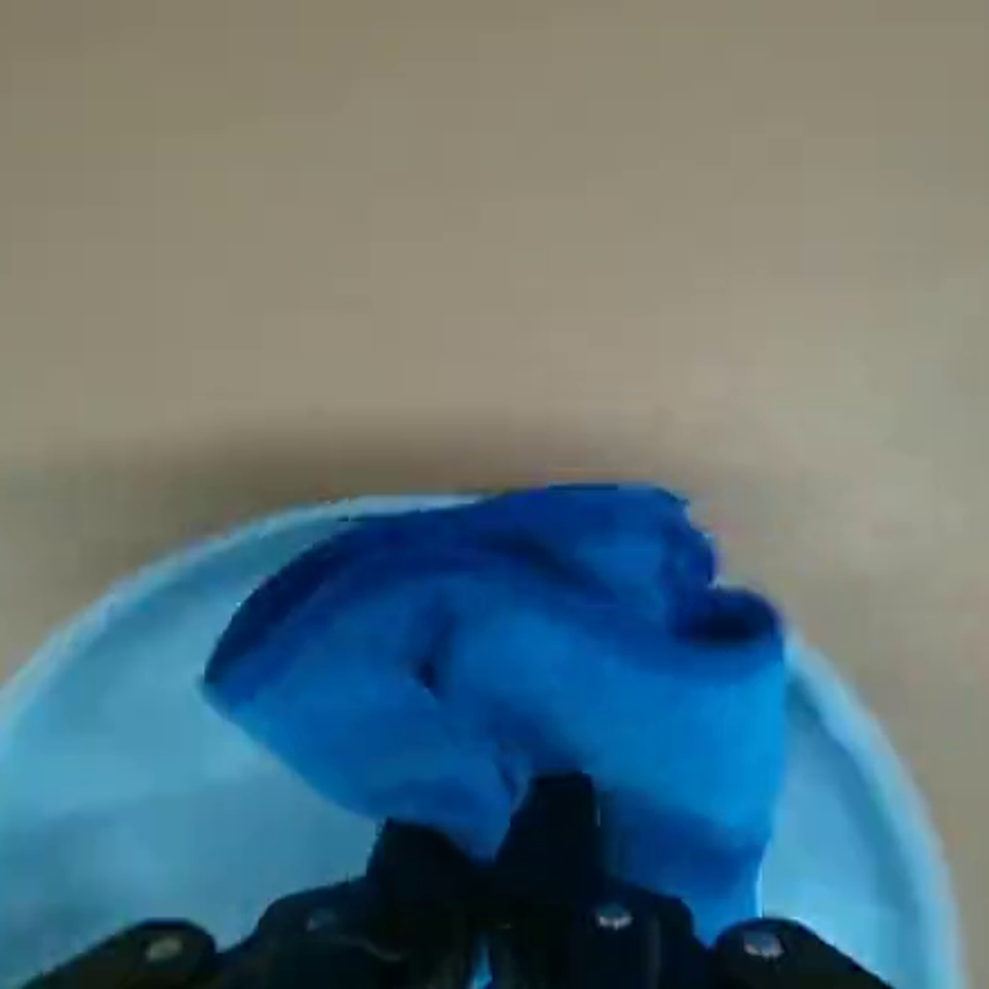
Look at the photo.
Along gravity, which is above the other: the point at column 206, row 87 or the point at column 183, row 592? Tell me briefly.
The point at column 183, row 592 is higher.
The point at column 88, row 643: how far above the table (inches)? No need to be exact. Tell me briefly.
It's 1 inch up.
